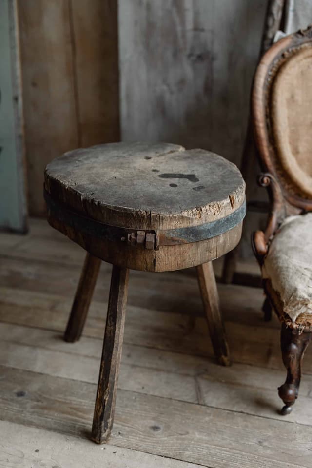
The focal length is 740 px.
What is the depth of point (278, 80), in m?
1.907
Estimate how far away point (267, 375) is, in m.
1.866
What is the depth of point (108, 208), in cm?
146.4
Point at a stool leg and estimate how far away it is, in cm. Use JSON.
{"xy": [111, 356], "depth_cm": 161.8}
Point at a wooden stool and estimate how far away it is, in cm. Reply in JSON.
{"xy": [144, 233], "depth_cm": 145.4}
